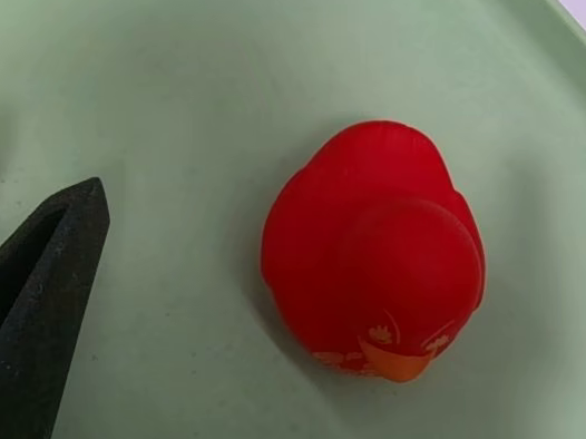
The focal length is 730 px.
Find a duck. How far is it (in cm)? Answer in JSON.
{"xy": [373, 250], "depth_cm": 12.3}
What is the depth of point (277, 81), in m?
0.170
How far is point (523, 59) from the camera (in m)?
0.189
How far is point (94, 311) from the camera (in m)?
0.145
